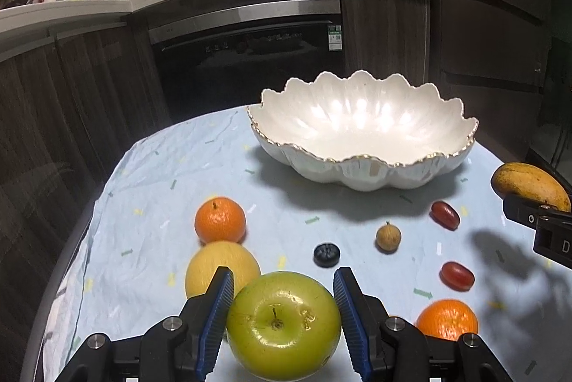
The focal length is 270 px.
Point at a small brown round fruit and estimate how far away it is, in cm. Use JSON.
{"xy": [389, 236], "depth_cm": 20.5}
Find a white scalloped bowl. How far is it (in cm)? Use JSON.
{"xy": [362, 132], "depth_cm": 37.8}
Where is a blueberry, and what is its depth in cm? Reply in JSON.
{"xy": [326, 256], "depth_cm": 20.8}
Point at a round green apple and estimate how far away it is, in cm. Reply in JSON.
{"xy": [285, 323], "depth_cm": 9.0}
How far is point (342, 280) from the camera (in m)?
0.103
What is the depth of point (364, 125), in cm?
39.0
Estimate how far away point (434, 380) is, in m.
0.123
